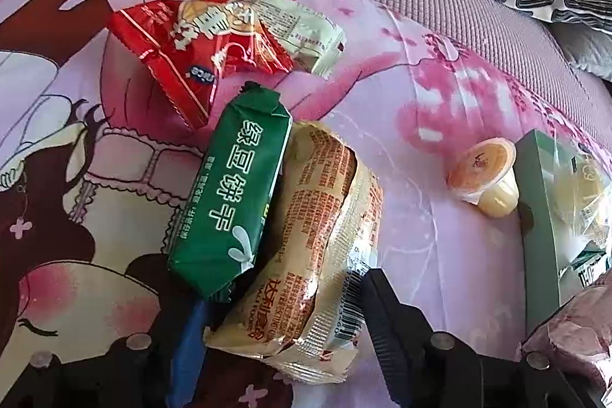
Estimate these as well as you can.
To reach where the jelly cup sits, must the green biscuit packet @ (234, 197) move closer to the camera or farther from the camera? Farther
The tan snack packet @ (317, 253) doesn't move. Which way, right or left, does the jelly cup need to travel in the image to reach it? Left
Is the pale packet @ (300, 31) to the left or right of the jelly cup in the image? Left
